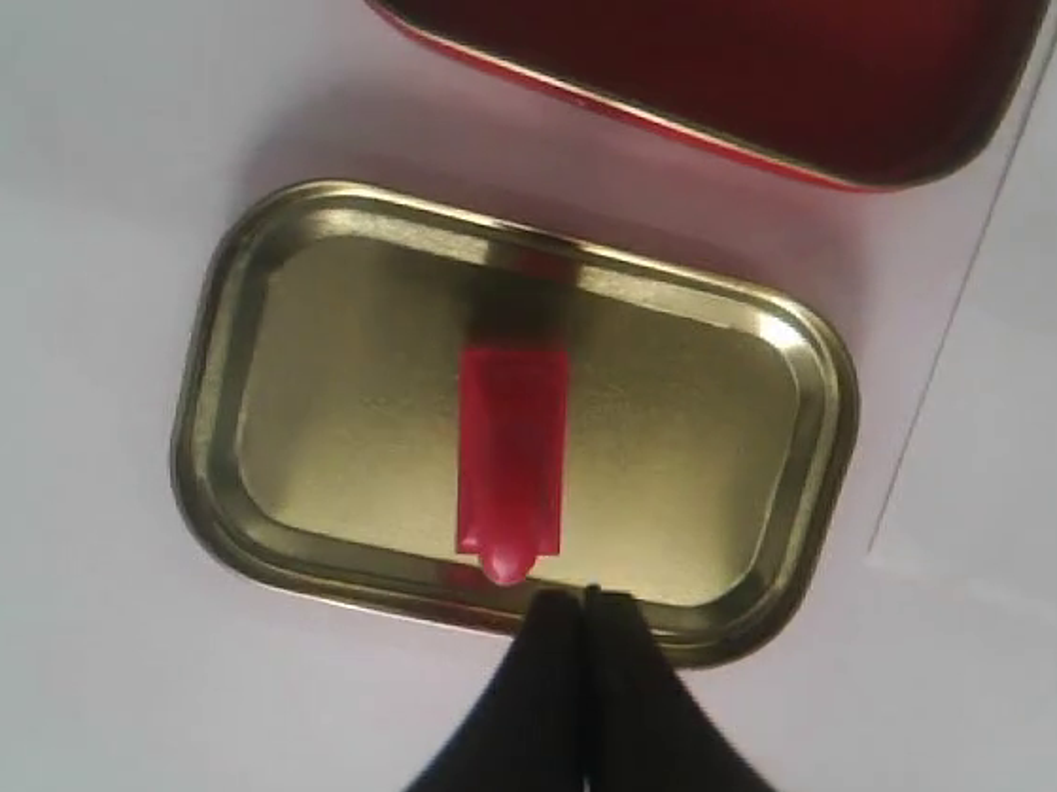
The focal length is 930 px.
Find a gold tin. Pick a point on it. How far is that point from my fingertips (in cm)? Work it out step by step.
Where the fingertips would meet: at (580, 659), depth ≈ 12.0 cm
Gold tin: at (711, 411), depth ≈ 20.3 cm
Forward = object depth − fingertip depth = 20.3 − 12.0 = 8.3 cm
Right of the fingertips ≈ 3.0 cm
Down from the fingertips ≈ -3.2 cm
Straight-line distance = √(forward² + right² + down²) = √(8.3² + 3.0² + (-3.2)²) = 9.4 cm
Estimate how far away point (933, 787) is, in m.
0.222
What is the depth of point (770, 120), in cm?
18.4
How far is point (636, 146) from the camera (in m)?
0.194
